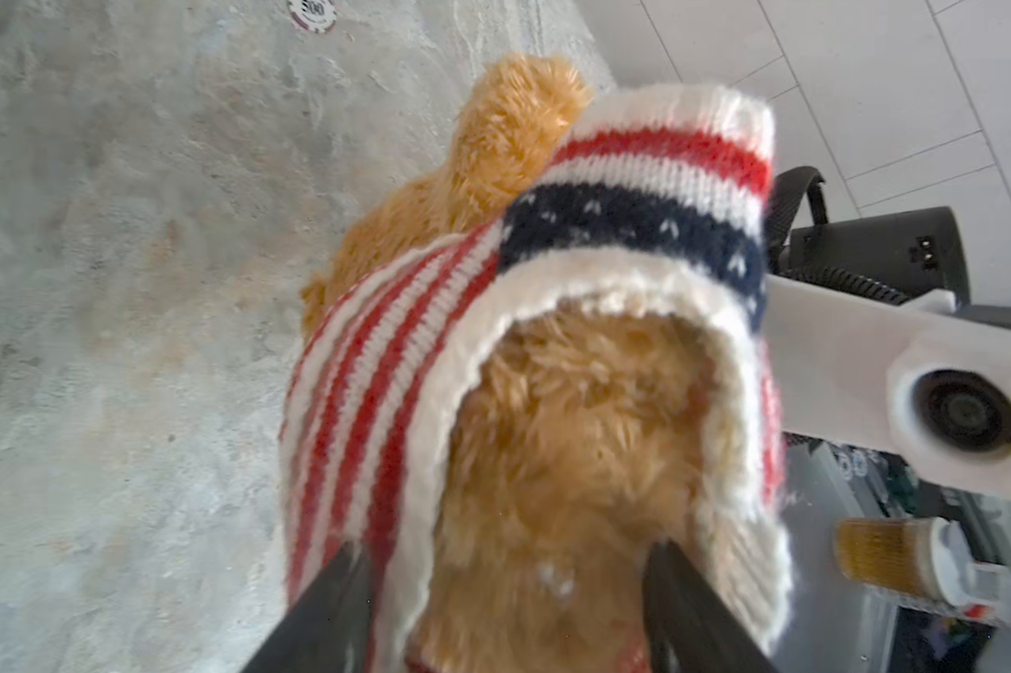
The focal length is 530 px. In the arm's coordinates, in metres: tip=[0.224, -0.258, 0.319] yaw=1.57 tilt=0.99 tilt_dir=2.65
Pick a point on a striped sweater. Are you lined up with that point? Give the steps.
Striped sweater: pixel (634, 231)
Where the gripper would land if lowered straight down: (201, 508)
Offset right in the image ≈ 0.003 m
Offset up in the image ≈ 0.050 m
Image right, in the arm's axes = (cos(yaw), sin(yaw)) = (cos(1.57), sin(1.57)) = (0.001, 1.000)
Image up, in the arm's axes = (-sin(yaw), cos(yaw)) = (-1.000, 0.001)
Move = offset right × image right + offset up × image up = 0.003 × (0.001, 1.000) + 0.050 × (-1.000, 0.001) = (-0.050, 0.003) m
New position = tip + move = (0.224, -0.258) + (-0.050, 0.003) = (0.174, -0.255) m
Length of the move = √((-0.050)² + 0.003²) = 0.050 m
Lined up (within 0.02 m)? 0.050 ≥ 0.02, so no
